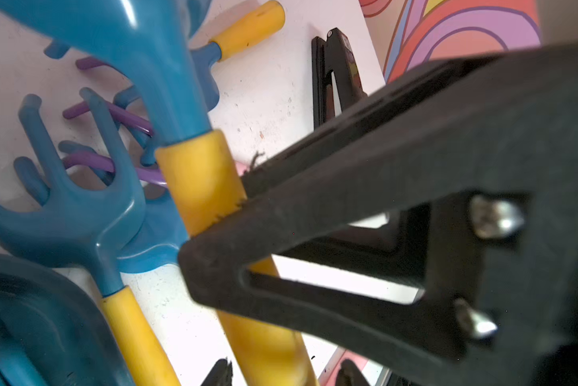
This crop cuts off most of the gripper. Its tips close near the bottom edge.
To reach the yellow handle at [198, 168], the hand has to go left.
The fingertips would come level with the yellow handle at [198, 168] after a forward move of 0.8 centimeters.
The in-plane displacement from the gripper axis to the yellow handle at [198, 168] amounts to 2.3 centimeters left and 6.8 centimeters up.
